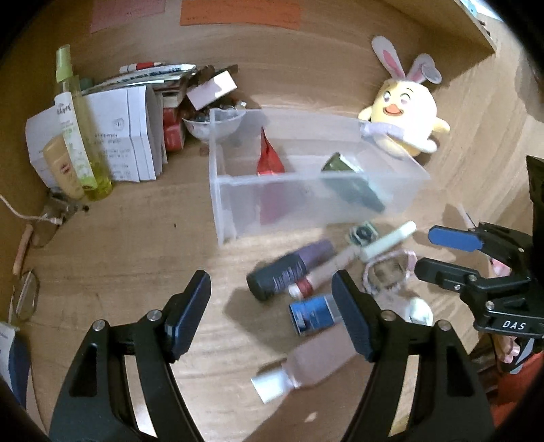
- What depth would a depth sensor at the camera report for the spot at pixel (288, 68) in mm? A rough figure will do. Just the number.
= 322
- distance from camera to the spot at pixel (416, 229) in mm? A rough figure will do. Just the number.
= 246
- Work out how far the spot at pixel (381, 136) is from the camera's viewpoint. Use mm. A rough figure will do. Just the number.
= 280
- At what distance from the camera does the spot at pixel (236, 158) appear in mm? A rough figure will do. Just the number.
= 300
- Not the pixel distance, the real one: how far is the spot at pixel (330, 121) from the spot at pixel (215, 106) in mm? A rough figure will do. Just the number.
= 183
